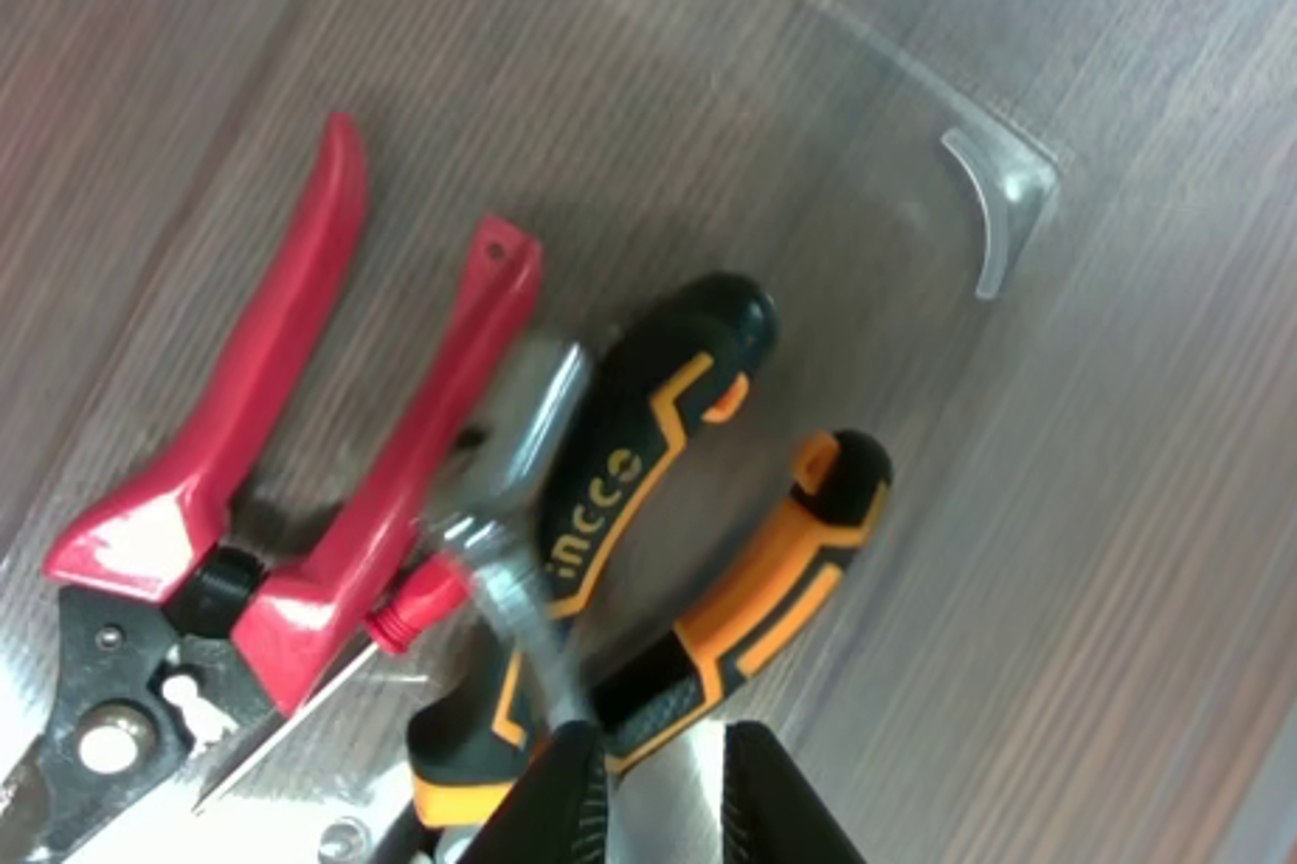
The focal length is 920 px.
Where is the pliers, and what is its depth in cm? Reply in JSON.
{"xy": [203, 631], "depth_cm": 16.2}
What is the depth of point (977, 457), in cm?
21.2
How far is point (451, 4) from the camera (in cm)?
17.4
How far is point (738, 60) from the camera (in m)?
0.189
